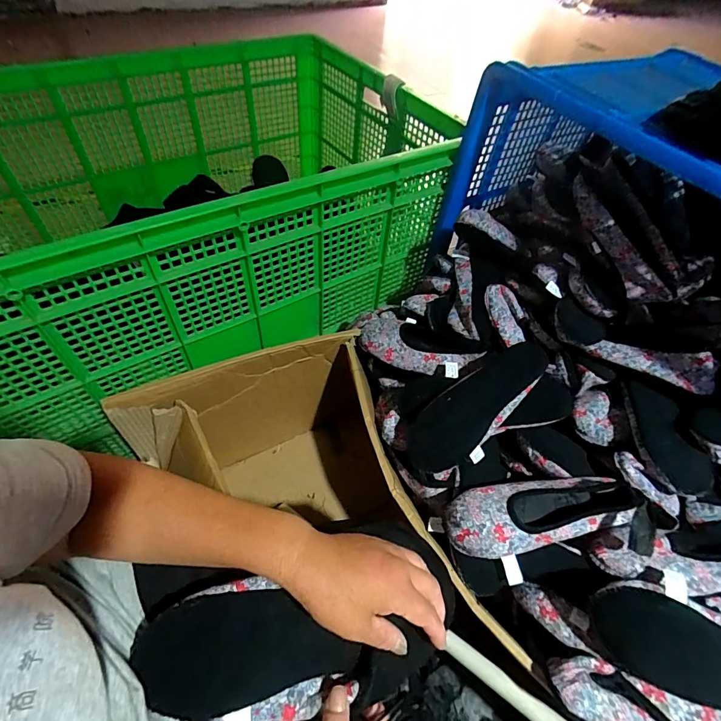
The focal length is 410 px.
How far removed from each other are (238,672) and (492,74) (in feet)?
2.817

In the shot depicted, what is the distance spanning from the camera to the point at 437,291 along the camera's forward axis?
81.8cm

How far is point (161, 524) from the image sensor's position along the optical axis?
0.329 m

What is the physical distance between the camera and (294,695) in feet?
1.138

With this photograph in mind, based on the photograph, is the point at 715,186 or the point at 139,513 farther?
the point at 715,186

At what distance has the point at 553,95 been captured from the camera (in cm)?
77.0

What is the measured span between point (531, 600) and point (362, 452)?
460 mm

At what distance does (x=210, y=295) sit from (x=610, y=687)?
743 mm

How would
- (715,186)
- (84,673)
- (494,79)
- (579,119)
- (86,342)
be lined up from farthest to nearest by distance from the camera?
(579,119) > (494,79) > (86,342) > (715,186) > (84,673)

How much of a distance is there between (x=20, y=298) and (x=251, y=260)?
30.6 centimetres

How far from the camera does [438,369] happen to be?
72.5 cm

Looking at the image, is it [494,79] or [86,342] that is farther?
[494,79]

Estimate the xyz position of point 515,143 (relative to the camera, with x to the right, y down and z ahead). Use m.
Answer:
(0.312, -0.436, 0.815)

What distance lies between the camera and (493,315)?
73.5cm

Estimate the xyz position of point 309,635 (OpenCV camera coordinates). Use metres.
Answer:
(-0.045, 0.245, 0.361)

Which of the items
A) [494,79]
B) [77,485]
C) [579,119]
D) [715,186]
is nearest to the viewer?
[77,485]

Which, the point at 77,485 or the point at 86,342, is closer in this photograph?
the point at 77,485

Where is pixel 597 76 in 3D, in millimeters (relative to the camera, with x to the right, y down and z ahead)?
(455, -544, 778)

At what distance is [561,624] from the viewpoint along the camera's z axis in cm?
50.9

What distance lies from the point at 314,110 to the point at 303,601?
51.21 inches

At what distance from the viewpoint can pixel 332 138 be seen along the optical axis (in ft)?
3.887

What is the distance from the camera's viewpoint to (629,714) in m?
0.434

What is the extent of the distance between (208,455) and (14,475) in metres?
0.367
